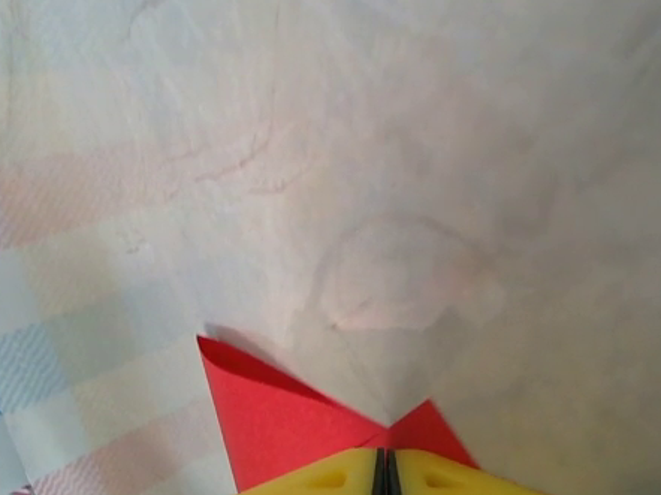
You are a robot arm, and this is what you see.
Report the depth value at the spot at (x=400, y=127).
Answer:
About 7.0 centimeters from the camera.
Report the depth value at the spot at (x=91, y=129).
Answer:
About 15.0 centimeters from the camera.
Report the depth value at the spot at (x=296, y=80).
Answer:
About 8.2 centimeters from the camera.
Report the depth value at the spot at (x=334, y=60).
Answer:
About 7.5 centimeters from the camera.
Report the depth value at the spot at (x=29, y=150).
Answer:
About 20.1 centimeters from the camera.
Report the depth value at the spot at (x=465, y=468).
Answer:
About 7.9 centimeters from the camera.
